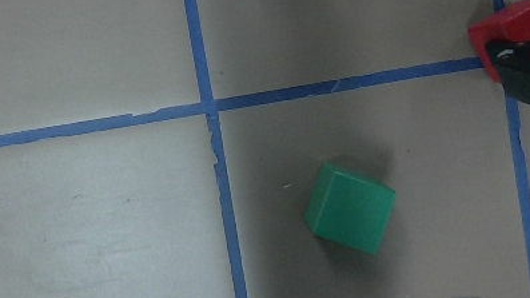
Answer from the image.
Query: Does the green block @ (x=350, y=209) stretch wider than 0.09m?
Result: No
